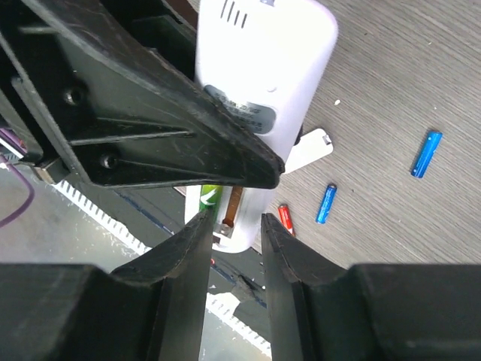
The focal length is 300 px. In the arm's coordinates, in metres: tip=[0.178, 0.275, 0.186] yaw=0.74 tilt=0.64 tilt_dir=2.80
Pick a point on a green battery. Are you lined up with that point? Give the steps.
Green battery: pixel (211, 193)
Spot straight below the gripper: (236, 215)
Gap right in the picture: about -0.008 m
Gap up in the picture: about 0.014 m
Picture right, in the arm's axes = (cos(yaw), sin(yaw)) = (cos(0.74), sin(0.74)) = (0.738, 0.674)
Picture up, in the arm's axes = (-sin(yaw), cos(yaw)) = (-0.674, 0.738)
Move = gap right * picture right + gap up * picture up = -0.008 * (0.738, 0.674) + 0.014 * (-0.674, 0.738) = (-0.015, 0.005) m
Target = tip + move = (0.178, 0.275) + (-0.015, 0.005) = (0.163, 0.280) m
Length of the move = sqrt((-0.015)^2 + 0.005^2) = 0.016 m
Lined up (within 0.02 m)? 0.016 < 0.02, so yes
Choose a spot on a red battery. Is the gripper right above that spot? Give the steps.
Red battery: pixel (284, 214)
Spot straight below the gripper: (236, 215)
Gap right in the picture: about -0.005 m (as if seen from straight overhead; perspective puts the point's pixel right of the landing spot)
Gap up in the picture: about -0.072 m
Picture right, in the arm's axes = (cos(yaw), sin(yaw)) = (cos(0.74), sin(0.74)) = (0.738, 0.674)
Picture up, in the arm's axes = (-sin(yaw), cos(yaw)) = (-0.674, 0.738)
Move = gap right * picture right + gap up * picture up = -0.005 * (0.738, 0.674) + (-0.072) * (-0.674, 0.738) = (0.045, -0.057) m
Target = tip + move = (0.178, 0.275) + (0.045, -0.057) = (0.223, 0.218) m
Length of the move = sqrt(0.045^2 + (-0.057)^2) = 0.073 m
Lined up (within 0.02 m)? 0.073 >= 0.02, so no
